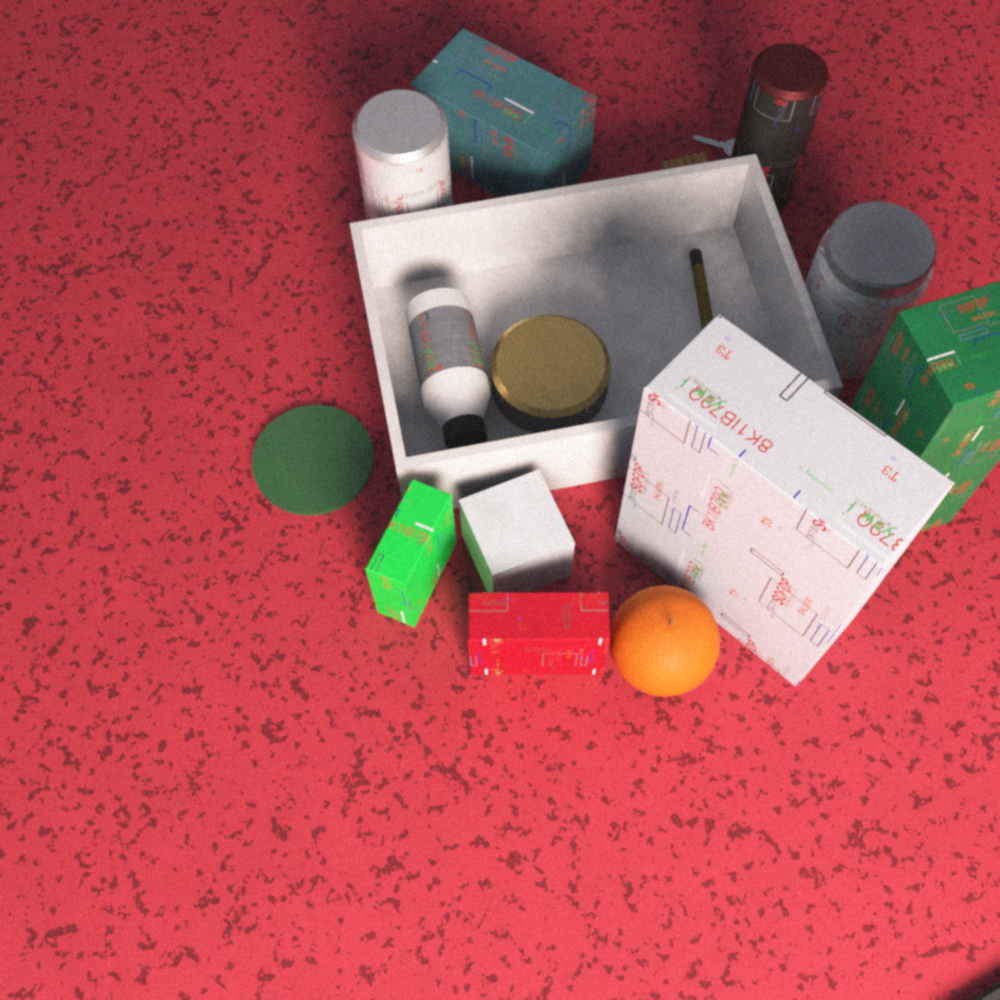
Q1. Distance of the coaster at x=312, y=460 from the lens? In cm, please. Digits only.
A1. 87.6

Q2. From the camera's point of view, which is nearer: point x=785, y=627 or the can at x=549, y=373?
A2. point x=785, y=627

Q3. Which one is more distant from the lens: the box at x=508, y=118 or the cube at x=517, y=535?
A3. box

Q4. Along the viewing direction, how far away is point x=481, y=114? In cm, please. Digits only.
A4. 91.4

